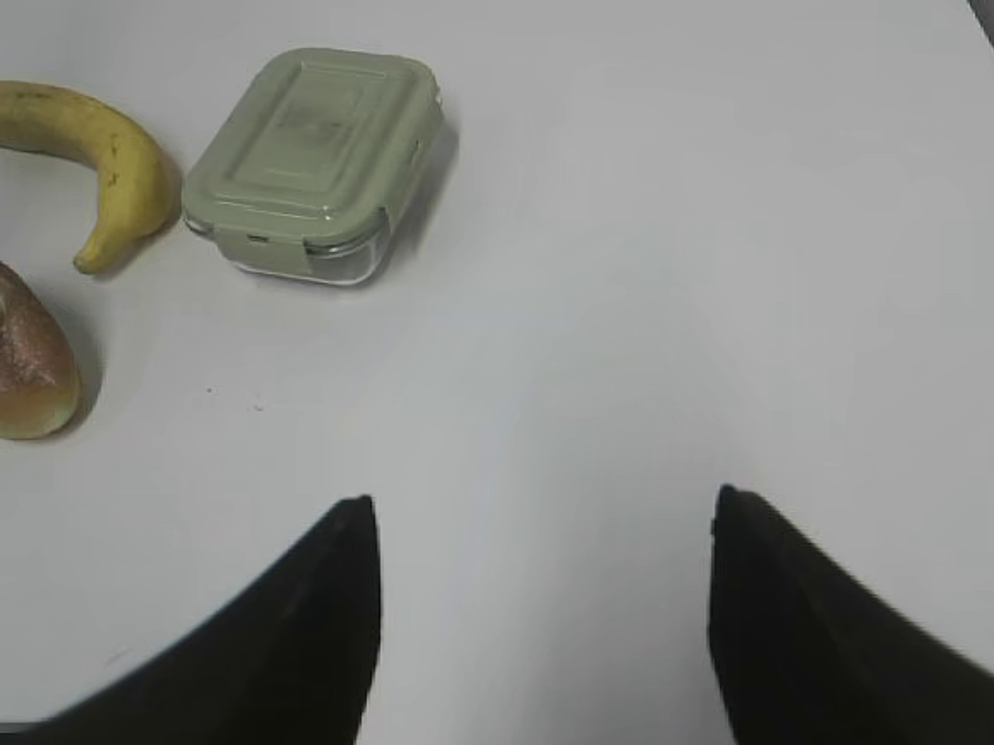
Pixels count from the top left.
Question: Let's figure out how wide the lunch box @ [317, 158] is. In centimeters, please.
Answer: about 10.4 cm

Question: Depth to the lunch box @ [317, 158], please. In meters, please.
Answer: about 0.404 m

